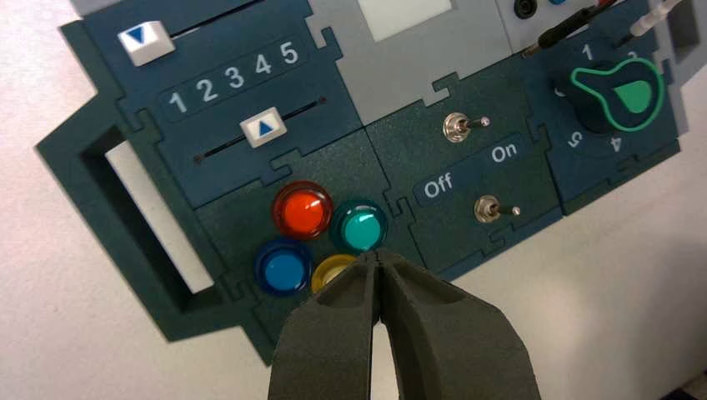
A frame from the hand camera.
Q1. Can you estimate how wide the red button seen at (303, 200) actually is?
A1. 30 millimeters

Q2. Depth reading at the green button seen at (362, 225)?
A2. 195 millimeters

